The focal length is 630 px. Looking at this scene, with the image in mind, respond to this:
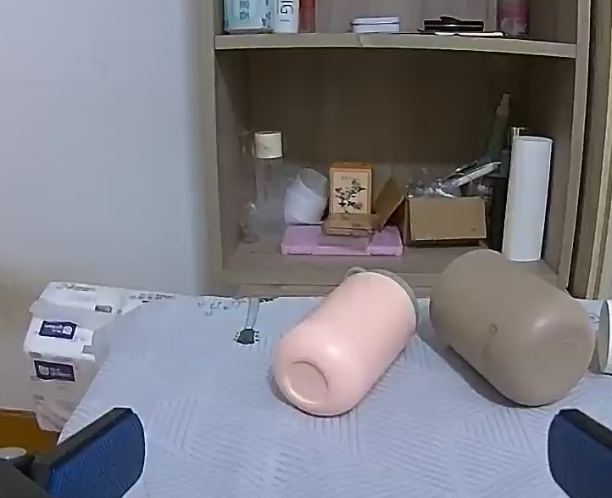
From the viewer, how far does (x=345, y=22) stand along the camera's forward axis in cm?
99.3

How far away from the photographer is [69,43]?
1.091m

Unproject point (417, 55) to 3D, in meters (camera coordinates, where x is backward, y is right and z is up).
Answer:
(-0.997, 0.181, 0.319)

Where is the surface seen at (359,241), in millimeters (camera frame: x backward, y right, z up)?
(-910, 77, 11)

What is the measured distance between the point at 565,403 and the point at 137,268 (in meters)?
0.979

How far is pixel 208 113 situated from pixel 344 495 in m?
0.582

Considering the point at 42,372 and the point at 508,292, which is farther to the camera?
the point at 42,372

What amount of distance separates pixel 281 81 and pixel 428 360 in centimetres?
69.4

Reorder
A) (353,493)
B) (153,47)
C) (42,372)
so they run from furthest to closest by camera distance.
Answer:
1. (153,47)
2. (42,372)
3. (353,493)

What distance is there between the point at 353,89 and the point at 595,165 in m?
0.432

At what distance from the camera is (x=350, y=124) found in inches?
41.04

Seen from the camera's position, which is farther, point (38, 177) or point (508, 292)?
point (38, 177)

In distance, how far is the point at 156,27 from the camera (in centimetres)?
107.2

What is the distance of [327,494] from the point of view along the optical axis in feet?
0.998

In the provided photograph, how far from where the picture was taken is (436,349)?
0.454 m

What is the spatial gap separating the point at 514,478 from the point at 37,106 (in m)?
1.112

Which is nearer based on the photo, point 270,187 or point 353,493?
point 353,493

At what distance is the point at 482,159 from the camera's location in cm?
100.6

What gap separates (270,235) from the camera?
973 mm

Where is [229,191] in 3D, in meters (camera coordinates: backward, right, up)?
(-0.873, -0.107, 0.080)

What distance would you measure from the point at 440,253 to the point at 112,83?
66.8 centimetres

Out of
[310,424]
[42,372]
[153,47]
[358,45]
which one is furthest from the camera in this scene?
[153,47]

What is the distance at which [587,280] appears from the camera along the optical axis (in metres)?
0.767
